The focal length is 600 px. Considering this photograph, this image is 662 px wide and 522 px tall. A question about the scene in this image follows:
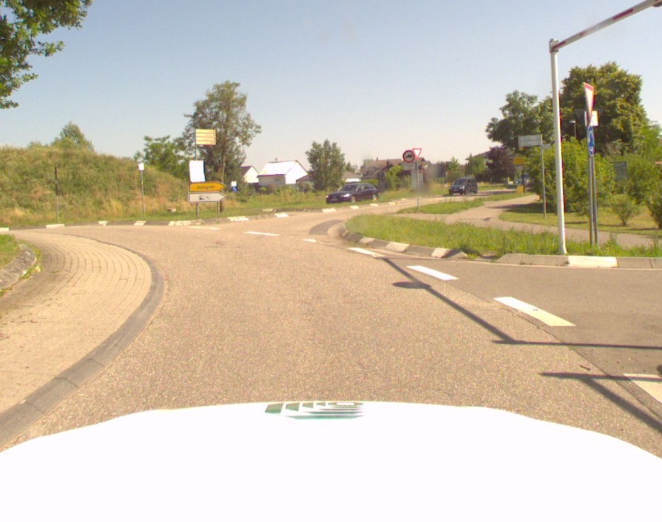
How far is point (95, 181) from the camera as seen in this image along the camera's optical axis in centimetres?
3707

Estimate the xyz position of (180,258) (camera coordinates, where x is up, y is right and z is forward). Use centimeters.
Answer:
(8, -302, 1193)

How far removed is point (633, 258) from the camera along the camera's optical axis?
34.5 ft

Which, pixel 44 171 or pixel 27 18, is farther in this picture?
pixel 44 171

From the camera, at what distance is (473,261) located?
1126 centimetres

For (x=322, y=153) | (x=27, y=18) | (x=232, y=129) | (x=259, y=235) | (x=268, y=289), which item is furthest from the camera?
(x=322, y=153)

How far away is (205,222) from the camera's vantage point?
22.0 meters

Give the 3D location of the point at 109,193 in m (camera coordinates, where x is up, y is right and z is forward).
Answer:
(4.20, -13.89, 36.73)

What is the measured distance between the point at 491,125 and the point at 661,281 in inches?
1780

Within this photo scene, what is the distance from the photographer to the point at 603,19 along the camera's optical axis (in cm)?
897

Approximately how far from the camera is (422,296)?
310 inches

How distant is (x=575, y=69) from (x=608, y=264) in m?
50.7

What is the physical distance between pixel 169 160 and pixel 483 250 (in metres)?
51.6

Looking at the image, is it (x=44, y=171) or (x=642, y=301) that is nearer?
(x=642, y=301)

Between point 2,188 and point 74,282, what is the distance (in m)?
30.7

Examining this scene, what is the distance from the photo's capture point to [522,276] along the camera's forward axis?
929 centimetres

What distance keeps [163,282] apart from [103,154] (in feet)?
113

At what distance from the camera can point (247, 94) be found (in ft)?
85.4

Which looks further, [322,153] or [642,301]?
[322,153]

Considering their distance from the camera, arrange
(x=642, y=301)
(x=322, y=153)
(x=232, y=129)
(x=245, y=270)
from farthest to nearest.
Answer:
(x=322, y=153), (x=232, y=129), (x=245, y=270), (x=642, y=301)

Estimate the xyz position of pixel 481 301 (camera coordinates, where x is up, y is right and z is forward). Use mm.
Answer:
(-443, 1800, 7537)

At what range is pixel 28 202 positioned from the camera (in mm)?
33661

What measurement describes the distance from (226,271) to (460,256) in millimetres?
4540
